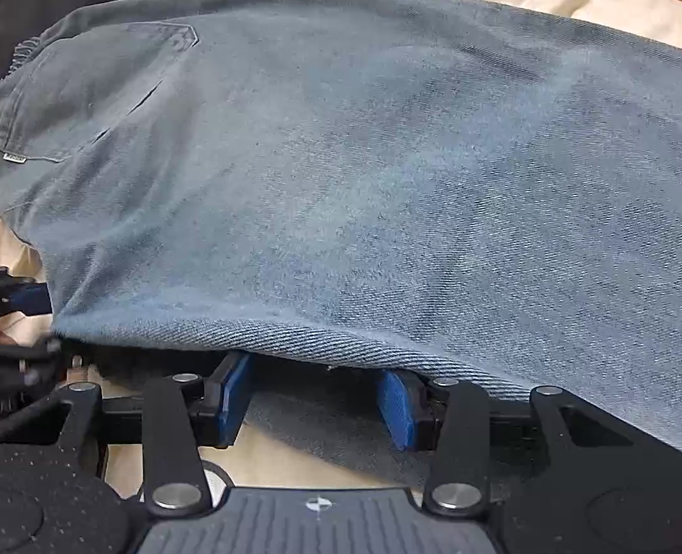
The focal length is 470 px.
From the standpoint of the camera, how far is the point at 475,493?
2.40 inches

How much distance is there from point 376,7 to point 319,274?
0.618 feet

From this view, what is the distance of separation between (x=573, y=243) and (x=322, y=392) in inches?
4.81

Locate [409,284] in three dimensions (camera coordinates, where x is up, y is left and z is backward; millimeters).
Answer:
(-3, -29, -201)

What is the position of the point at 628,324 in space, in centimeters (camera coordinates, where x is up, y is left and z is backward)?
(-2.1, -11.6, -16.8)

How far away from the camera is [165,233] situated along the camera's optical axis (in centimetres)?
25.0

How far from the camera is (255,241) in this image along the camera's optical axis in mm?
236

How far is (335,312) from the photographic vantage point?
0.668 ft

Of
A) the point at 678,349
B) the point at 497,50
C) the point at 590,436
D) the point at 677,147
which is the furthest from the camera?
the point at 497,50

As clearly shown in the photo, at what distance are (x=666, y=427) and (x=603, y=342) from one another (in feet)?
0.145

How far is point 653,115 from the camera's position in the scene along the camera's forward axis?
205 mm

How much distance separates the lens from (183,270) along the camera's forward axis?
240 millimetres

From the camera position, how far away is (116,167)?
282mm

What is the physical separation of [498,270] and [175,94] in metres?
0.234

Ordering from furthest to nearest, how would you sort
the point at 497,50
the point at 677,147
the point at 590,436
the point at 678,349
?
the point at 497,50 > the point at 677,147 > the point at 678,349 > the point at 590,436

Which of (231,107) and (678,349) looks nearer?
(678,349)

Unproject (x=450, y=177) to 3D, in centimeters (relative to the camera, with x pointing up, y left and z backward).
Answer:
(4.7, -5.2, -21.9)

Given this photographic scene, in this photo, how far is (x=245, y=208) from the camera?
0.245 meters

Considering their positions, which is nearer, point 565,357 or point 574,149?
point 565,357

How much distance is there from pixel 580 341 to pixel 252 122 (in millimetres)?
212

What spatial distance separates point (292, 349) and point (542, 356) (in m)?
0.103

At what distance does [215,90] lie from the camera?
28.7cm
